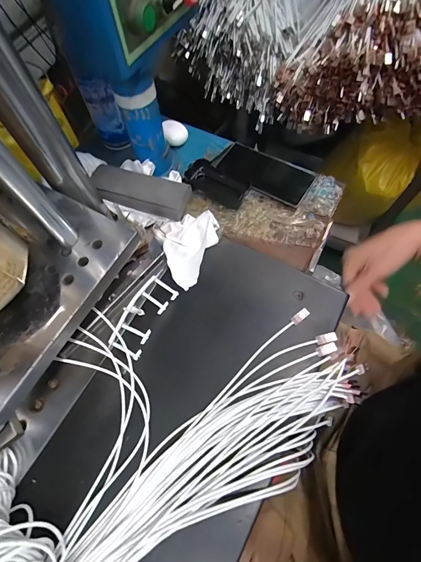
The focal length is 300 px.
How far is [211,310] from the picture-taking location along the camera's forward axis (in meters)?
0.43

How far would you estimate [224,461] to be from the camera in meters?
0.35

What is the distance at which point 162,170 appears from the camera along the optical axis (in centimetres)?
50.8

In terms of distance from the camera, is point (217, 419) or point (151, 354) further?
point (151, 354)

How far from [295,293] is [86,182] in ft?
1.09

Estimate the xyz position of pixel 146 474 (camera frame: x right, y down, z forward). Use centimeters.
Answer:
(-7.5, 22.6, 34.9)

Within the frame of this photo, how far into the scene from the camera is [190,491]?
1.112 ft

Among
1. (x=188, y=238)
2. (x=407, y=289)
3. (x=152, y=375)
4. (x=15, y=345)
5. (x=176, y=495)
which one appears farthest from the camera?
(x=407, y=289)

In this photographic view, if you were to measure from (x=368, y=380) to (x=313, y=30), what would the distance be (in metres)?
0.73

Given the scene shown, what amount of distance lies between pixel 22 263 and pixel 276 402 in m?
0.33

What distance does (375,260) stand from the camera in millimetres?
439

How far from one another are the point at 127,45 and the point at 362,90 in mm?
479

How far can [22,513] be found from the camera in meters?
0.34

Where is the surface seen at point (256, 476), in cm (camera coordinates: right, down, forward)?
(5.3, 22.6, 34.4)

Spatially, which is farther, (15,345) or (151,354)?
(151,354)

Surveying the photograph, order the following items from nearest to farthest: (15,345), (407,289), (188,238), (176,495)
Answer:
(15,345) → (176,495) → (188,238) → (407,289)

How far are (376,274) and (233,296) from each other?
0.21 meters

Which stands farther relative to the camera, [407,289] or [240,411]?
[407,289]

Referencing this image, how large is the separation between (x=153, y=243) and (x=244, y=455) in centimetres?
32.2

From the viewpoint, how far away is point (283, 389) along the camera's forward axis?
381 millimetres

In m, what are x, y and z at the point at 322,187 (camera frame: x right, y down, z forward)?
(0.190, -0.159, 0.507)

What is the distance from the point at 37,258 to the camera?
32.6 cm

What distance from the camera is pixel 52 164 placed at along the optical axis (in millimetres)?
351
